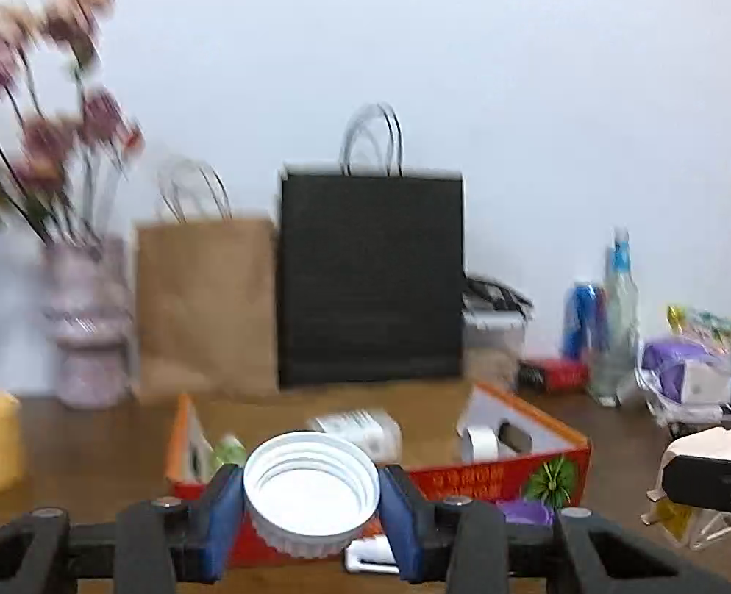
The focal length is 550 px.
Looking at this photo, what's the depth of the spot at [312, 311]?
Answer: 0.734 m.
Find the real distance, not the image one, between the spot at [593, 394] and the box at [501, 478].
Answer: About 0.483 m apart.
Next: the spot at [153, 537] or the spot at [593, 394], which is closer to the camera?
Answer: Pretty sure it's the spot at [153, 537].
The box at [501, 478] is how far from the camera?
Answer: I'd say 0.388 m.
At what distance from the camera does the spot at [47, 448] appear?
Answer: Maybe 0.526 m.
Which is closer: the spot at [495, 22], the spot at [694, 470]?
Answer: The spot at [694, 470] is nearer.
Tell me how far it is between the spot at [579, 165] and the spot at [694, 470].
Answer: 0.841 m
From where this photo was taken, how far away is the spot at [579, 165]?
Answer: Somewhere near 0.906 m.
